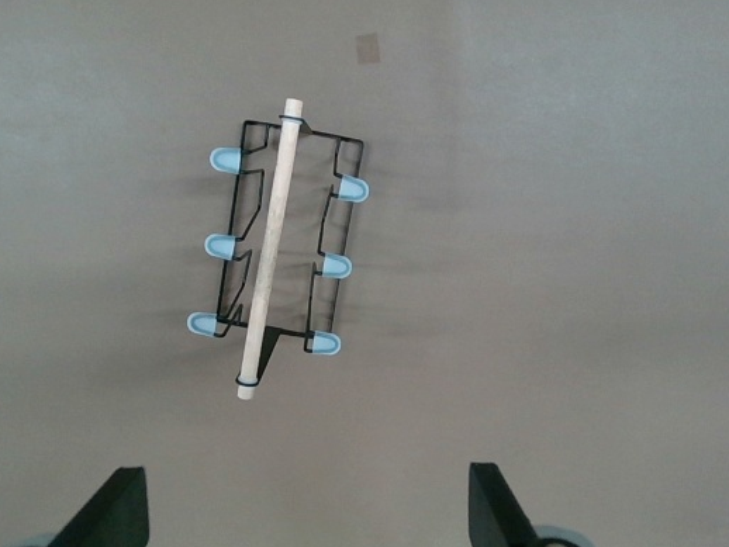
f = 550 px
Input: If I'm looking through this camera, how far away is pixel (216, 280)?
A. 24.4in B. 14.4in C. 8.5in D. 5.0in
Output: A
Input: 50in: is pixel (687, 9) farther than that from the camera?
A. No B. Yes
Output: A
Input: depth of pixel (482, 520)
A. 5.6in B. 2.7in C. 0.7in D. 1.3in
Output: A
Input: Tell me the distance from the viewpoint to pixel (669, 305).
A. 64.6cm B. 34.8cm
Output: A
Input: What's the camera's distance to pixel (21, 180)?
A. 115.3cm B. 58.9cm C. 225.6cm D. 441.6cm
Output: B
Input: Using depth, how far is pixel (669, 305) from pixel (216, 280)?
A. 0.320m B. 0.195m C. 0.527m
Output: C
